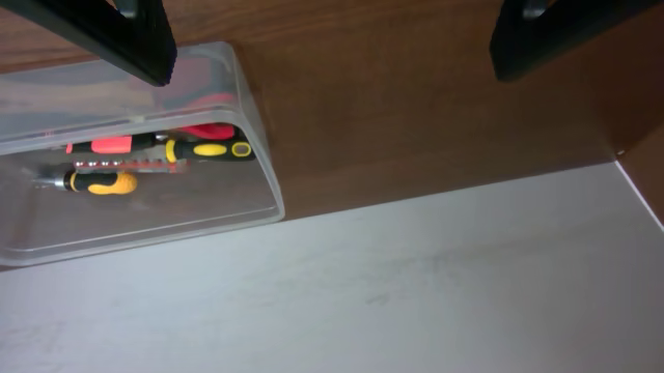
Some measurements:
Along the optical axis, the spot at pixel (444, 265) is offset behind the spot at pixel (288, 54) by 10.5 inches.
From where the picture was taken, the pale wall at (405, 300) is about 21.9 inches away.
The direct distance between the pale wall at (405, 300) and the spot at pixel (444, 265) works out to 3.7 inches.
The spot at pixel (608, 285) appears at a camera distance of 21.6 inches.
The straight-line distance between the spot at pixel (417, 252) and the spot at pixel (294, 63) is 15.9 inches.
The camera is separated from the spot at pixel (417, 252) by 23.4 inches.
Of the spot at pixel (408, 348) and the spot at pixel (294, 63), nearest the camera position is the spot at pixel (294, 63).
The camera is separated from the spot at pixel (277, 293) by 22.6 inches.
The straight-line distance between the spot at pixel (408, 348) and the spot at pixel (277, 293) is 9.0 inches.
